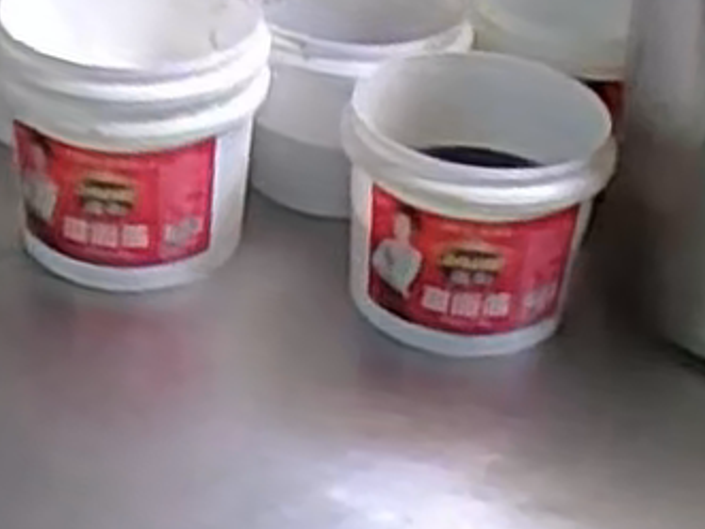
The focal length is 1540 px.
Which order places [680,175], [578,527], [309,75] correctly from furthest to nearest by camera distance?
[309,75], [680,175], [578,527]

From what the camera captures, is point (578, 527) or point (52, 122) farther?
point (52, 122)

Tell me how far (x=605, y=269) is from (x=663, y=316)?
65 mm

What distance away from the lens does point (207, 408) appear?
1081 millimetres

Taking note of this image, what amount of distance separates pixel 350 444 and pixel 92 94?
0.30 metres

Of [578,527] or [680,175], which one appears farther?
[680,175]

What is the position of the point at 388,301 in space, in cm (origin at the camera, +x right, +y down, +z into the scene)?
(2.7, 2.7, 113.2)

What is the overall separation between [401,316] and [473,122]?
156 millimetres

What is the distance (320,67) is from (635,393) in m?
0.35

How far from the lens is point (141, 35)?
4.151 ft

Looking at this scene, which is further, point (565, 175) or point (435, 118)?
point (435, 118)

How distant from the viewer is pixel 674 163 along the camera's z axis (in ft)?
3.57

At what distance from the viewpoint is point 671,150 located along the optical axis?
1.09 m

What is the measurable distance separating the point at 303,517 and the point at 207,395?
16.5cm

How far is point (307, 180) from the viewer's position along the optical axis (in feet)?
4.18

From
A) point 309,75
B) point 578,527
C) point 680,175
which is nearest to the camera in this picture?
point 578,527

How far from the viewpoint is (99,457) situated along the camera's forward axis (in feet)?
3.43

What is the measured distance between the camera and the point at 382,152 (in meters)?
1.07

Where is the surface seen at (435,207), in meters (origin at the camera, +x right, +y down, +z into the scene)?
(0.057, -0.039, 1.057)

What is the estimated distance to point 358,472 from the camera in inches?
39.68

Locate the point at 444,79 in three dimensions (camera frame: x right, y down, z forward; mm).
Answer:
(70, -142, 1182)

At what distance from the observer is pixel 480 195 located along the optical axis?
41.43 inches

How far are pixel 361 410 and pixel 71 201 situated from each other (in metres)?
0.27
